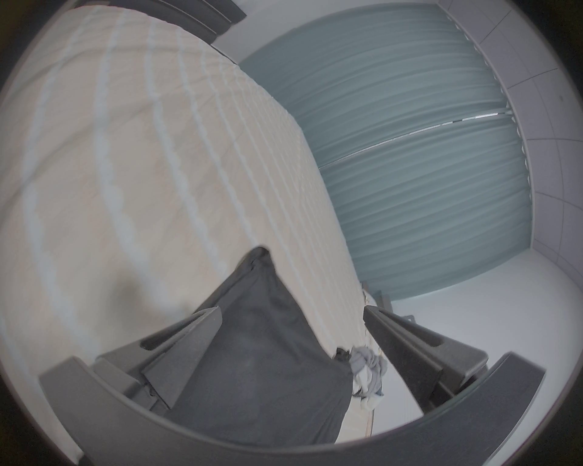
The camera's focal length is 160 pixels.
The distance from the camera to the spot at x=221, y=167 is nine inches.
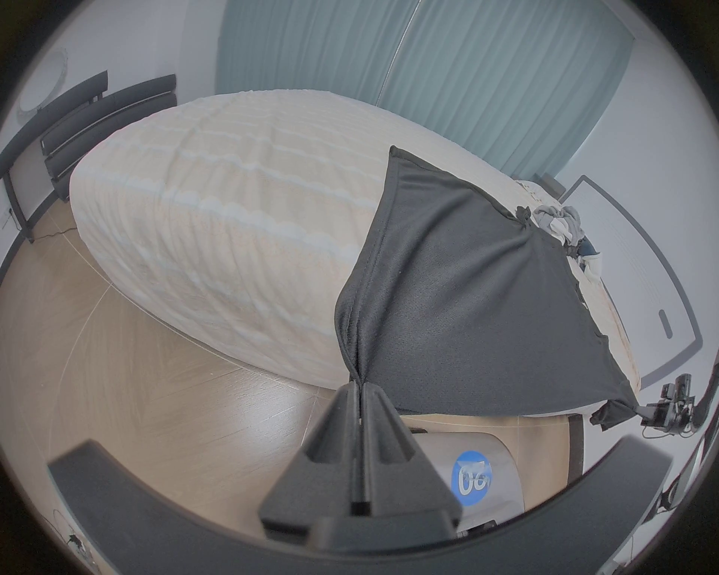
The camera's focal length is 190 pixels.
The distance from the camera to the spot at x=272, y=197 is six inches.
